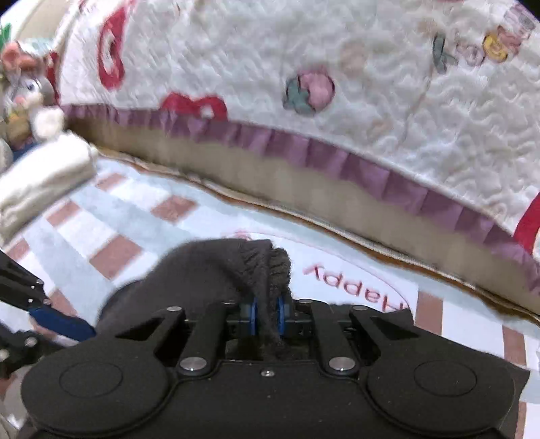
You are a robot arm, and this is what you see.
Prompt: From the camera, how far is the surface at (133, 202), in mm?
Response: ~419 millimeters

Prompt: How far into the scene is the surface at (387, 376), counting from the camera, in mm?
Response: ~51 millimeters

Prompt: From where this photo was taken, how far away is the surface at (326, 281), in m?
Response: ~0.319 meters

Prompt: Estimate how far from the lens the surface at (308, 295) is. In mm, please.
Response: ~301 millimeters

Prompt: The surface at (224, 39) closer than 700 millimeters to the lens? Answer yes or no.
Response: yes

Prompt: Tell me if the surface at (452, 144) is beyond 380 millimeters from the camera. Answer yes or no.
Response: no

